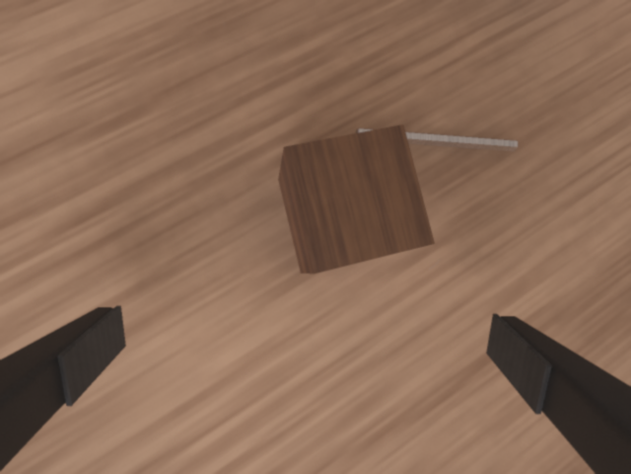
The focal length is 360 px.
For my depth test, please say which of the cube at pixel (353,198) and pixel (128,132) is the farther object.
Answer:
Depth comparison of the cube at pixel (353,198) and pixel (128,132): the farther is pixel (128,132).
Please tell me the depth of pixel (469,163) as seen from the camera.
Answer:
The depth at pixel (469,163) is 0.152 m.
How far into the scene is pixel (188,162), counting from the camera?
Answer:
Looking through the camera, pixel (188,162) is about 0.135 m away.
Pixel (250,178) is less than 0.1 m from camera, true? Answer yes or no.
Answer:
No.
